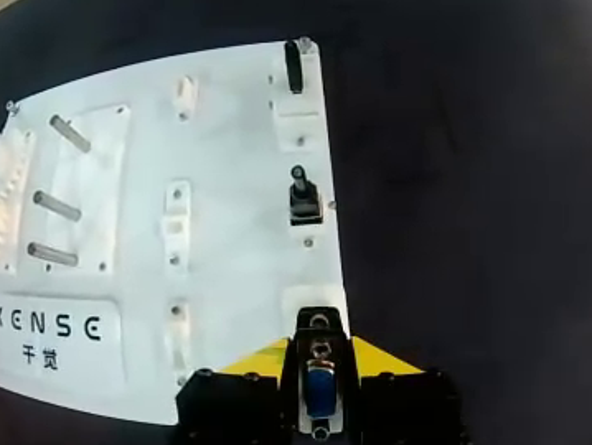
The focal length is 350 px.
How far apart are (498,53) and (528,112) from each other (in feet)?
0.198

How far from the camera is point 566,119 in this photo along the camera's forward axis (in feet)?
0.691

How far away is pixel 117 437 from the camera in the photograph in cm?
17.3

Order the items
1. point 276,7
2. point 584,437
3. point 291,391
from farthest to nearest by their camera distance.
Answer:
point 276,7 → point 584,437 → point 291,391

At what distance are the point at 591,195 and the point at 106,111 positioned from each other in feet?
1.217

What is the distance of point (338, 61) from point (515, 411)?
26.7cm

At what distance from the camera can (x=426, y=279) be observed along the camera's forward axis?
0.619 ft

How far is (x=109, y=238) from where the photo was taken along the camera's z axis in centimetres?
20.0

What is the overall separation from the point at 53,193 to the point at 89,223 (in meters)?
0.049

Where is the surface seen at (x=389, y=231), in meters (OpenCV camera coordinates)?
(0.054, 0.005, 0.197)

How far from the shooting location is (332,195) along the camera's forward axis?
0.200 meters

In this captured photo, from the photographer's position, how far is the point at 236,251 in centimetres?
19.6

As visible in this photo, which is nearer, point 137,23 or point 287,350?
point 287,350

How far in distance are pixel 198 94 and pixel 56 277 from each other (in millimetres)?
162

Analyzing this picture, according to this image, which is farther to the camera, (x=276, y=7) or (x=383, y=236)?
(x=276, y=7)

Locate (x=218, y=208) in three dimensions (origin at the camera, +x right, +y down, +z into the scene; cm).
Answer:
(-4.6, -0.8, 20.3)

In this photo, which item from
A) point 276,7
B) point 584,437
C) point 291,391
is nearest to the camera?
point 291,391

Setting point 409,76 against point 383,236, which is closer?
point 383,236

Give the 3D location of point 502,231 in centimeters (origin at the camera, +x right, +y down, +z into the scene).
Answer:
(12.9, 0.6, 19.2)

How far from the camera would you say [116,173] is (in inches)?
8.31

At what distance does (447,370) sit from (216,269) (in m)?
0.144

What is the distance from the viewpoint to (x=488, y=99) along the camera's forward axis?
217 mm

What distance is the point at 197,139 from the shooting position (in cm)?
21.7
